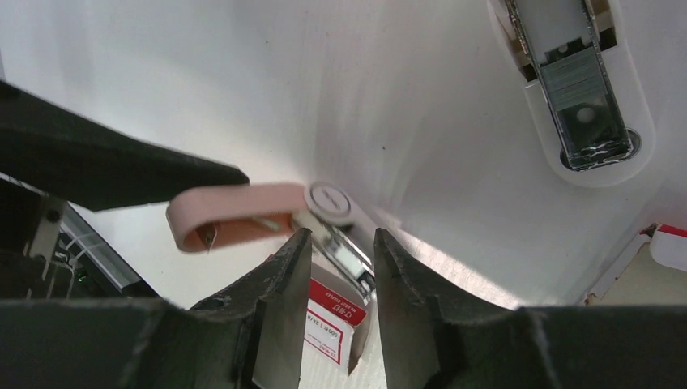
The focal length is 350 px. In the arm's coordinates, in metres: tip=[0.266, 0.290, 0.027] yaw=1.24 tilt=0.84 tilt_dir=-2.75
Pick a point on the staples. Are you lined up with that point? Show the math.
Staples: at (347, 258)
Where the gripper would land if it went straight down: (364, 222)
Offset right in the image ~ -0.001 m
Offset up in the image ~ -0.014 m
Image right, in the arm's axes = (cos(yaw), sin(yaw)) = (cos(1.24), sin(1.24)) = (0.325, 0.946)
Image up, in the arm's axes = (-sin(yaw), cos(yaw)) = (-0.946, 0.325)
Move = offset right * image right + offset up * image up = -0.001 * (0.325, 0.946) + (-0.014) * (-0.946, 0.325) = (0.013, -0.005) m
Goal = tip + move = (0.266, 0.290) + (0.013, -0.005) = (0.279, 0.285) m
Length of the move = sqrt(0.013**2 + (-0.005)**2) = 0.014 m
Lined up (within 0.02 m)? 0.014 < 0.02, so yes
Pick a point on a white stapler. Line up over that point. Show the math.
White stapler: at (579, 90)
Where the gripper would land if it went straight down: (364, 222)
Offset right in the image ~ 0.077 m
Offset up in the image ~ 0.060 m
Image right, in the arm's axes = (cos(yaw), sin(yaw)) = (cos(1.24), sin(1.24)) = (0.325, 0.946)
Image up, in the arm's axes = (-sin(yaw), cos(yaw)) = (-0.946, 0.325)
Move = offset right * image right + offset up * image up = 0.077 * (0.325, 0.946) + 0.060 * (-0.946, 0.325) = (-0.032, 0.092) m
Goal = tip + move = (0.266, 0.290) + (-0.032, 0.092) = (0.234, 0.382) m
Length of the move = sqrt((-0.032)**2 + 0.092**2) = 0.097 m
Lined up before the move (within 0.02 m)? 0.097 >= 0.02, so no
